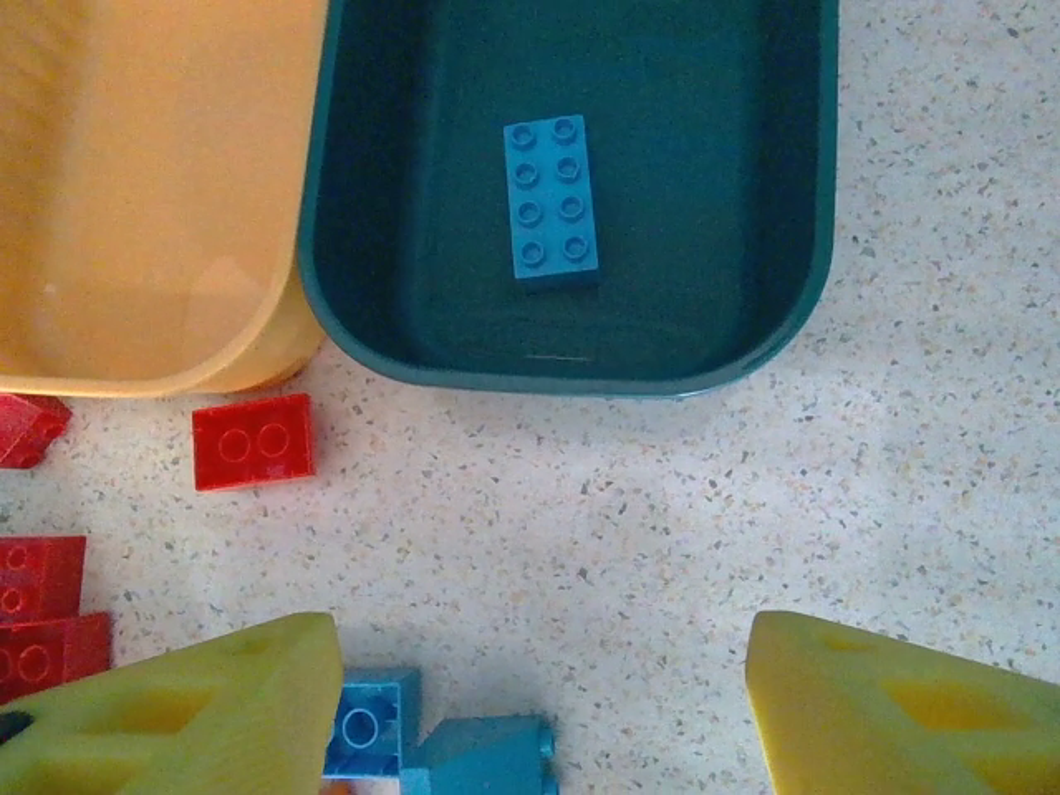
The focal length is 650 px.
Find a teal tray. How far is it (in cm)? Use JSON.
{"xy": [713, 168], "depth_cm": 25.8}
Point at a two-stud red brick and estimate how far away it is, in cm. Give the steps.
Location: (254, 441)
Opposite edges: (245, 400), (259, 484)
Apparent span = sqrt((259 - 245)^2 + (484 - 400)^2) = 85 px
Physical span ≈ 3.2 cm
Distance from the camera = focal length * physical span / apparent span = 650 * 3.2 / 85 = 24.5 cm
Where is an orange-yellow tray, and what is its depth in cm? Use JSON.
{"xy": [151, 168], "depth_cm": 29.6}
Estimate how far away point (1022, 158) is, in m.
0.246
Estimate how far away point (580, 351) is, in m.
0.255
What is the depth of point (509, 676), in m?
0.242
